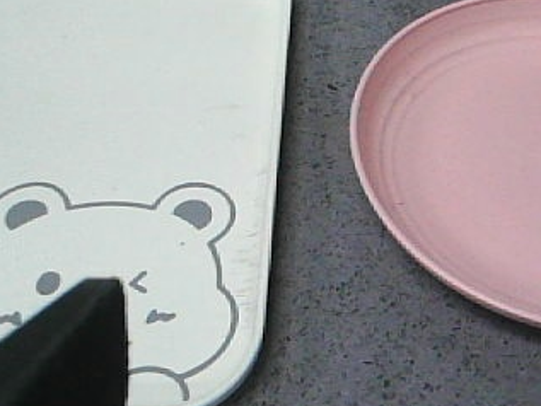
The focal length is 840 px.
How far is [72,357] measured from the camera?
0.103 metres

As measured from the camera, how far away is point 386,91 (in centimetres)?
39.2

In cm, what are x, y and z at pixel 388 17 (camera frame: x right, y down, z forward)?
(6.4, -10.1, 45.3)

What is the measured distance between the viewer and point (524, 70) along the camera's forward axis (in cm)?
40.9

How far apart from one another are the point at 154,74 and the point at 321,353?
174mm

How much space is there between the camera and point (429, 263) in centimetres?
32.1

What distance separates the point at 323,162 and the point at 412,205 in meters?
0.051

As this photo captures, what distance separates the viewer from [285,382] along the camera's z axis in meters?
0.325

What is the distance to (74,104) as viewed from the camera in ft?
1.370

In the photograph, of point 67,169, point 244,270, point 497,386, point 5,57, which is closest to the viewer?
point 497,386

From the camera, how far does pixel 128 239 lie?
367 millimetres

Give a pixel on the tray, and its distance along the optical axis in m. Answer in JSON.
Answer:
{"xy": [38, 74], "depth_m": 0.432}

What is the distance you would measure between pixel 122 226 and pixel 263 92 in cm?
9.6

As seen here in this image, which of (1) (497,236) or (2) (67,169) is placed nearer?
(1) (497,236)

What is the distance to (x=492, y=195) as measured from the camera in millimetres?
367

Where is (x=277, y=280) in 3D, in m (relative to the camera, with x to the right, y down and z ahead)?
(0.003, 0.032, 0.352)

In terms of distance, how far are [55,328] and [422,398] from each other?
0.776ft

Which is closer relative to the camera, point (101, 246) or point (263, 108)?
point (101, 246)
